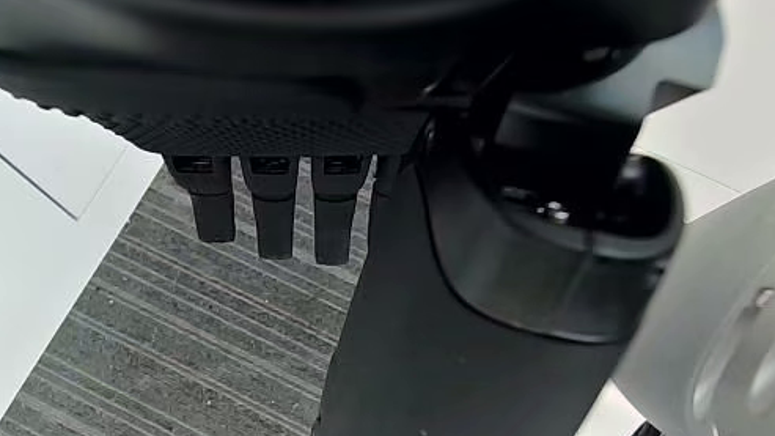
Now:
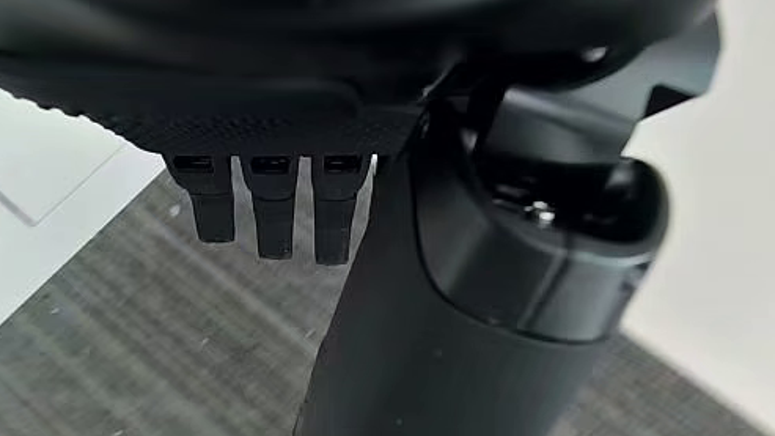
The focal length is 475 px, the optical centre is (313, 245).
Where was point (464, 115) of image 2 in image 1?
on the gripper
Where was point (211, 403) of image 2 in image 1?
[288, 353]
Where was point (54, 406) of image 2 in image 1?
[140, 389]
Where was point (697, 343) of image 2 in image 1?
[708, 204]
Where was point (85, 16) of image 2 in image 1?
on the gripper
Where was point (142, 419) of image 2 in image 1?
[228, 382]
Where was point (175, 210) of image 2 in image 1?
hidden
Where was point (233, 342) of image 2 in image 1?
[293, 293]
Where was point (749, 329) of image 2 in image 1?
[758, 180]
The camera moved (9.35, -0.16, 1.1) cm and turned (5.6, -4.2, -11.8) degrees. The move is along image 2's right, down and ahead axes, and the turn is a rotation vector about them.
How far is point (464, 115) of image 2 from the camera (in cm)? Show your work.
Same point in image 1: it moves with the camera, so can't triangulate
Depth ≈ 6.3 cm
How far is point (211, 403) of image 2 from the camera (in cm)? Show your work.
Same point in image 1: (288, 353)
Lens distortion: small
With the camera's turn undone = (288, 353) rotated by (-5.6, 4.2, 11.8) degrees = (295, 398)
Disparity in x = 295 − 211 = 84 px
Pixels from centre = 295 − 313 = -18 px
Depth = (focal length × move right − pixels from centre × move ahead) / disparity = (475 × 9.35 − (-18) × 1.1) / 84 = (4441.25 − (-19.8)) / 84 = 4461.05 / 84 = 53.1 cm
